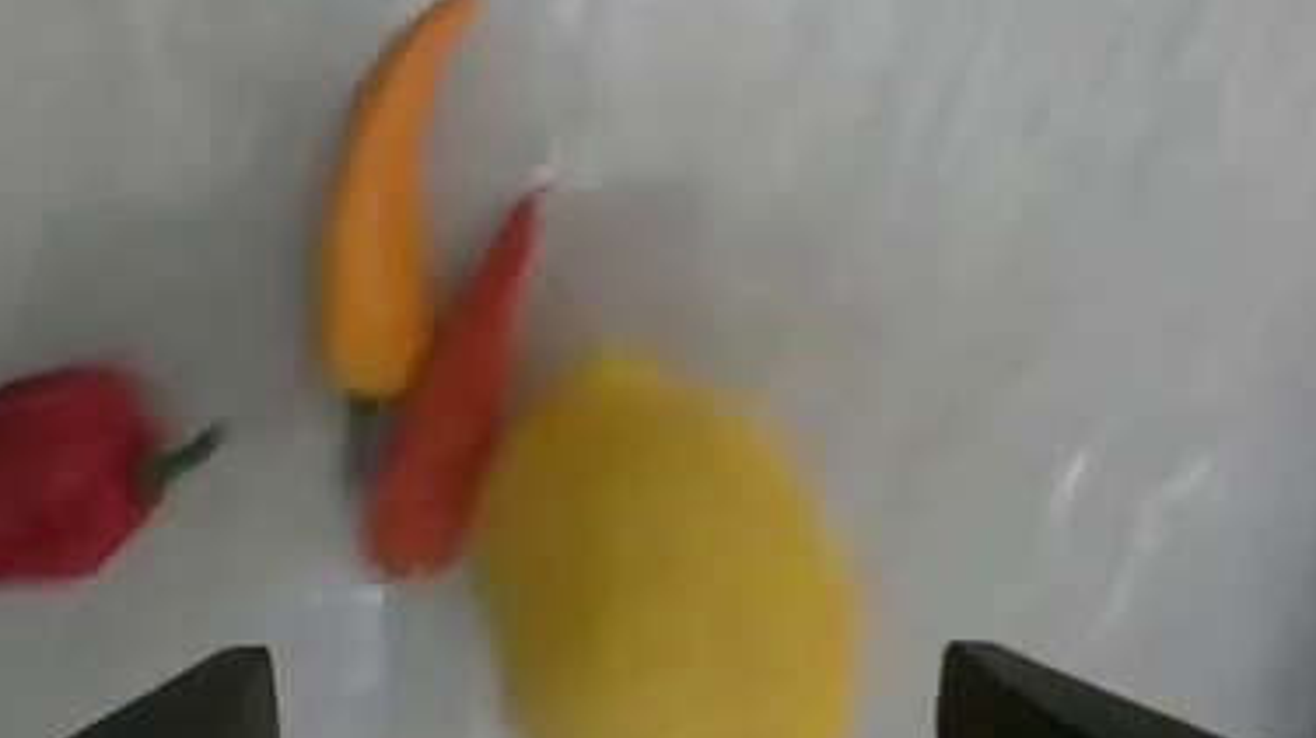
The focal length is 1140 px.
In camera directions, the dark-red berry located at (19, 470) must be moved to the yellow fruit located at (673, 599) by 0.085 m to the right, 0.016 m down and 0.006 m back.
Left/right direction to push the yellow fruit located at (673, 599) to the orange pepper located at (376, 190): left.
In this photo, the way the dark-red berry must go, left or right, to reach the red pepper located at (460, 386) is right.
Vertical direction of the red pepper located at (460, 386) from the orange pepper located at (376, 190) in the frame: down
